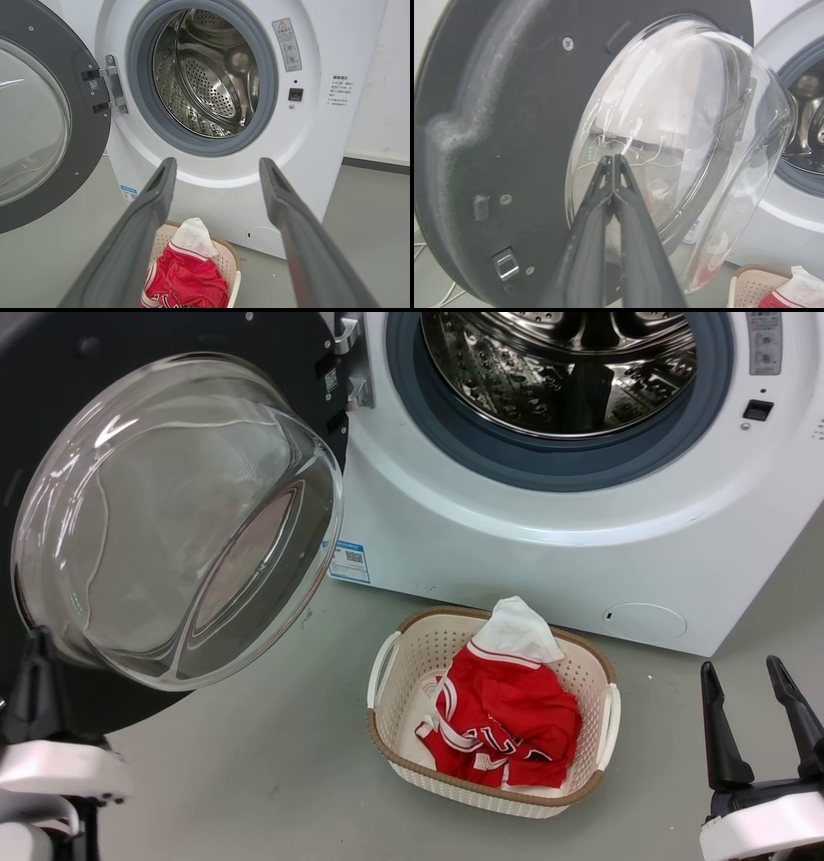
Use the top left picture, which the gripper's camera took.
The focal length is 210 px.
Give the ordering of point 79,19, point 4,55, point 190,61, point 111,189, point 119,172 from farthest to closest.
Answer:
point 111,189 > point 190,61 > point 119,172 > point 79,19 > point 4,55

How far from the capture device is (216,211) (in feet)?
1.924

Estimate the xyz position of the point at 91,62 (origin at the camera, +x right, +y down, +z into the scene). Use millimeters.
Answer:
(-245, -196, 455)

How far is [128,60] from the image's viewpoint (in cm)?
47.6

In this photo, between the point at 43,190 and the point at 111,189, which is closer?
the point at 43,190

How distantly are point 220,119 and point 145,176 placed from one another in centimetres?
39.8

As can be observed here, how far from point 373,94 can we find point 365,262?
0.604m

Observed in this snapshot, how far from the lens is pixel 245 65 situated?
74.0 cm

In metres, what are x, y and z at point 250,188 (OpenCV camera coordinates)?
(0.106, 0.079, 0.492)

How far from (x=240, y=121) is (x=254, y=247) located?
47.0cm

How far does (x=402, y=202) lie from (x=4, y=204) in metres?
1.181

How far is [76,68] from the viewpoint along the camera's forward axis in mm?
434

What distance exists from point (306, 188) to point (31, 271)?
0.819 meters

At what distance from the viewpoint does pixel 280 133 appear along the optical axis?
41.4cm

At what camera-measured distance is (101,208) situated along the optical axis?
85.1 centimetres

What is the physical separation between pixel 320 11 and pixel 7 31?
493 millimetres

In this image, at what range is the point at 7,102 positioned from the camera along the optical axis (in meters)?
0.374

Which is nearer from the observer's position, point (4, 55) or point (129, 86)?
point (4, 55)

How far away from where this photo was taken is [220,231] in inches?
24.75

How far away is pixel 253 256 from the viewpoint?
62.5 cm

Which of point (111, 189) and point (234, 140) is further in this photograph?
point (111, 189)

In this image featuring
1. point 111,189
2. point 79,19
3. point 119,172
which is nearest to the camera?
point 79,19

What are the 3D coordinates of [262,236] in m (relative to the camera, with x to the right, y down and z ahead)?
(0.153, 0.221, 0.563)
